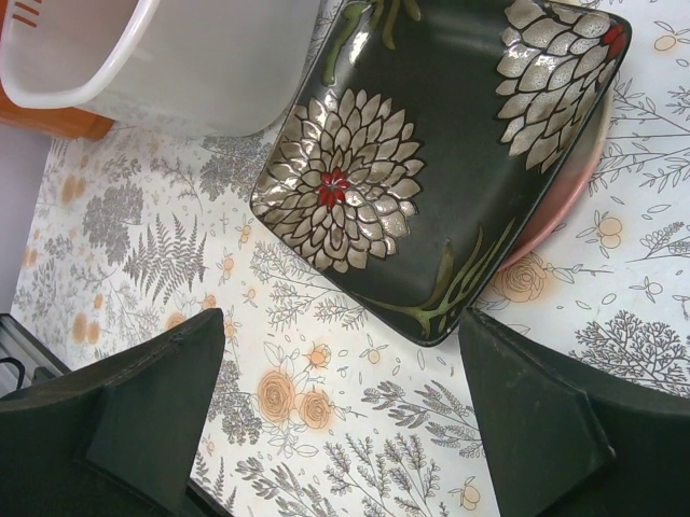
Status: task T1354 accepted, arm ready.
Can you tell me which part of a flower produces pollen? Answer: The anther, on the stamen
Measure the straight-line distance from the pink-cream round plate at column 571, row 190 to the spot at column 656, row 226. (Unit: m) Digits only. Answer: 0.042
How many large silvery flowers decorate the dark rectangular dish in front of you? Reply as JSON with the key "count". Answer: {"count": 2}
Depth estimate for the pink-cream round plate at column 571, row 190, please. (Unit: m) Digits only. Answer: 0.219
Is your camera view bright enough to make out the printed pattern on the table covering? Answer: Yes, the scene is well lit and the printed pattern is clearly visible.
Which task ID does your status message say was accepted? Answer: The accepted task ID is T1354.
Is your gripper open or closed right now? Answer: It is open.
